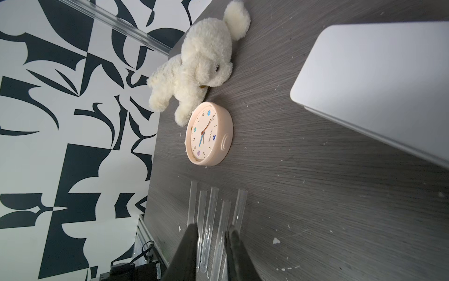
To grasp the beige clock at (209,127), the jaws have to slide left.
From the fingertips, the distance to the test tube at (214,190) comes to 0.22 m.
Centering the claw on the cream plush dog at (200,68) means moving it 0.03 m left and 0.07 m up.
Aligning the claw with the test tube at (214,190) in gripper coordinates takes 0.01 m left and 0.13 m down.
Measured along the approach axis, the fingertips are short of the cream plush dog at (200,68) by 0.24 m.
